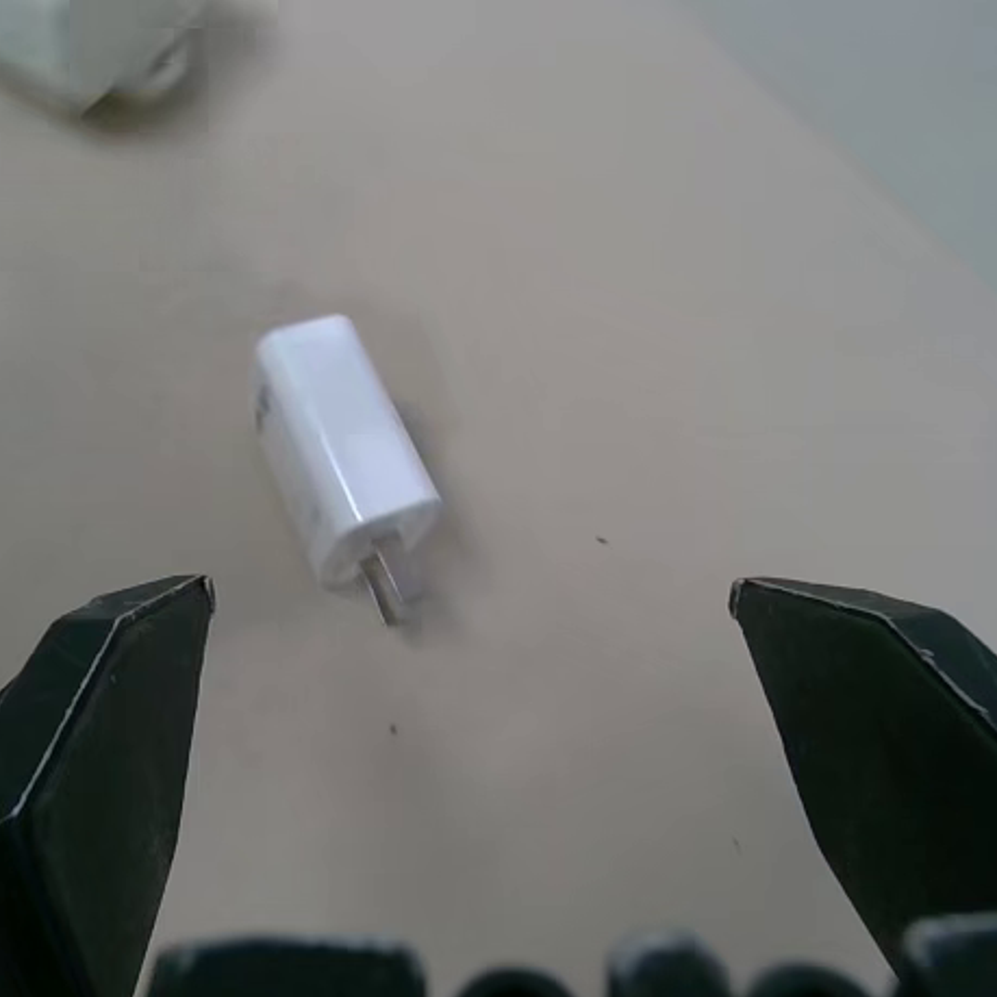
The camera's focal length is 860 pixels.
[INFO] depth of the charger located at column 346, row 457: 176 mm
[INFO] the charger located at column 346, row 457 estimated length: 69 mm
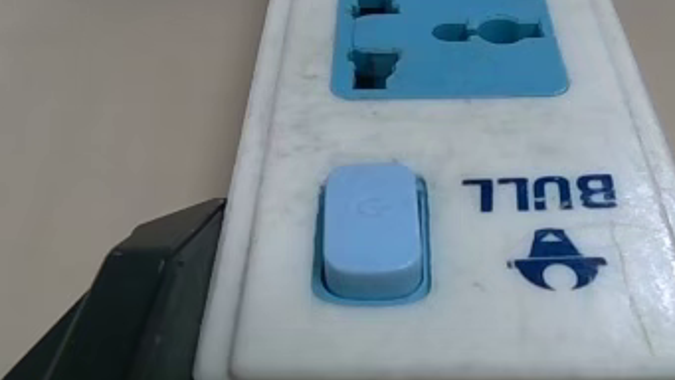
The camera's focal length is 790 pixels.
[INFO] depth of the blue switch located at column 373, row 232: 85 mm
